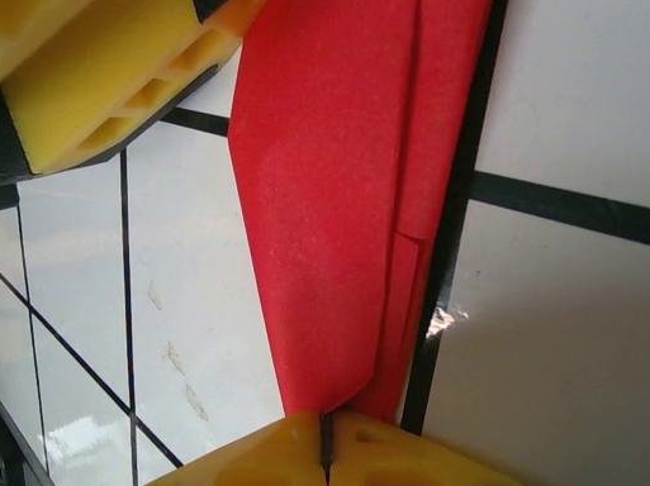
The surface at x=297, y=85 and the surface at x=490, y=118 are 3.0cm apart.
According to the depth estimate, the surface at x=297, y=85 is 7.8cm from the camera.
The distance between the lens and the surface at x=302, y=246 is 8.3cm.
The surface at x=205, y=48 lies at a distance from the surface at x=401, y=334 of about 5.8cm.
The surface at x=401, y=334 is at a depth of 7.6cm.
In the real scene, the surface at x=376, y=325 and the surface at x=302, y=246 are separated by 1.8cm, point to point.
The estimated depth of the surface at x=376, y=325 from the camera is 7.7cm.
